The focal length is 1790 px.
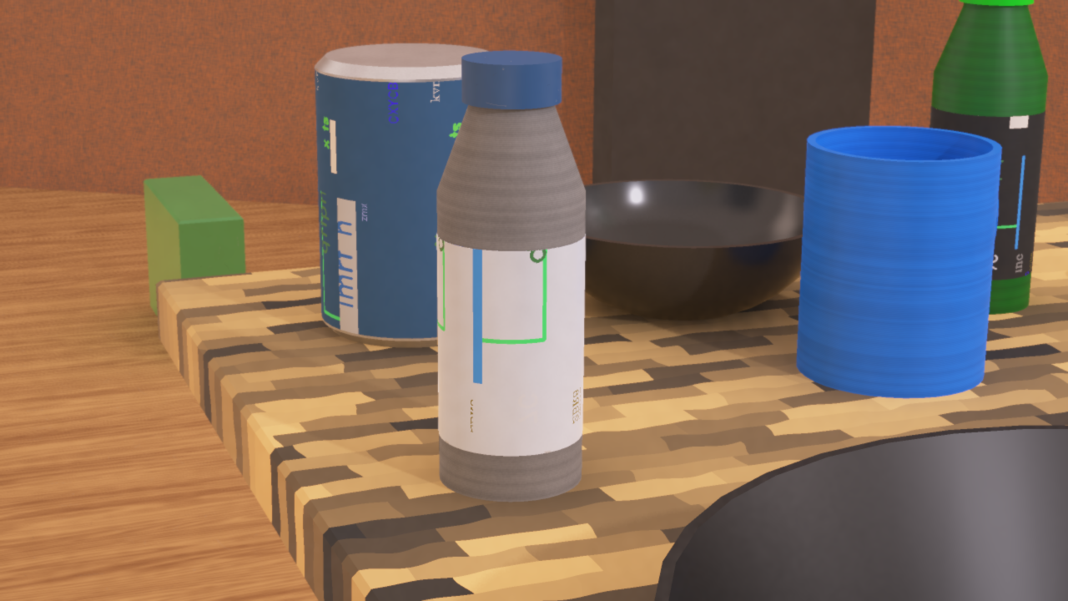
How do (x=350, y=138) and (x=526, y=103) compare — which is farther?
(x=350, y=138)

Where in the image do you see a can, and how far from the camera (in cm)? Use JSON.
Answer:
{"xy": [384, 185], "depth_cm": 68.1}

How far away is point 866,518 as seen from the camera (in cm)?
46.3

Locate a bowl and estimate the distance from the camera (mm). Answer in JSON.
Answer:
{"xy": [690, 269], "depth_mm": 700}

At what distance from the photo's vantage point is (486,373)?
54.0 centimetres

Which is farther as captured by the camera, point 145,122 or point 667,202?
point 145,122

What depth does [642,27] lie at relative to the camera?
313.8cm

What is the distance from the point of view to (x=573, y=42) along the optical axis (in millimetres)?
3438

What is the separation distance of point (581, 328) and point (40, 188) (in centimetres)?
340.0

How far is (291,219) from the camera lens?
3.53 m

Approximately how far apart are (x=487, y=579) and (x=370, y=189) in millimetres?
227

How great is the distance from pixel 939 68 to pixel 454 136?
211mm

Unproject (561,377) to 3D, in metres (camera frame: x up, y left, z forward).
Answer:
(-0.024, -0.009, 0.546)

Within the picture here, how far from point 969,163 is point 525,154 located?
0.18 metres

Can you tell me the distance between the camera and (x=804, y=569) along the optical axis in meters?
0.45

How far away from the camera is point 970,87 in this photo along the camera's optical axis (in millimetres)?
729

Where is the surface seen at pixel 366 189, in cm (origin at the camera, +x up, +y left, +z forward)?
(4.2, 6.4, 68.3)

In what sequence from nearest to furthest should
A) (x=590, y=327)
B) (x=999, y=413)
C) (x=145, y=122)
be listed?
(x=999, y=413)
(x=590, y=327)
(x=145, y=122)

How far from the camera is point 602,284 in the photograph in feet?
2.37
